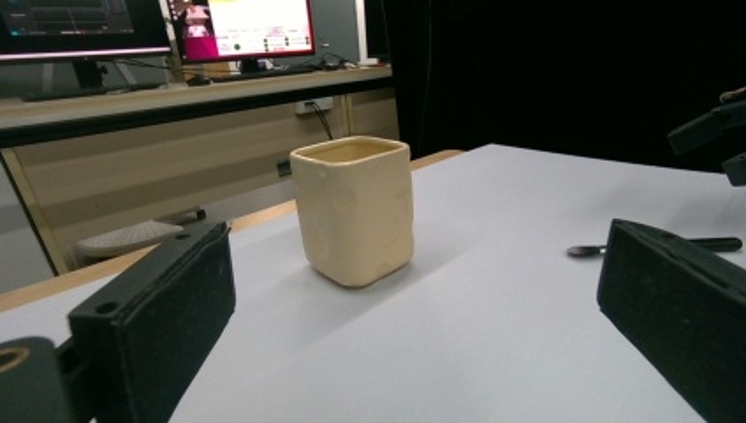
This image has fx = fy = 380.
estimated width of the cup seen at [351, 171] (cm):
9.5
physical length of the cup seen at [351, 171] (cm):
13.5
the cup seen at [351, 171] camera distance (cm):
27.4
